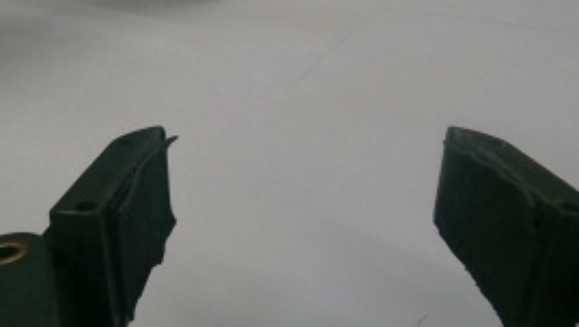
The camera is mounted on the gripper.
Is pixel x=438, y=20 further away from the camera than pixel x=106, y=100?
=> yes
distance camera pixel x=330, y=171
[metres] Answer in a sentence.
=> It's 0.203 m away.
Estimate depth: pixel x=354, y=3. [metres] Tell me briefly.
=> Maybe 0.348 m.
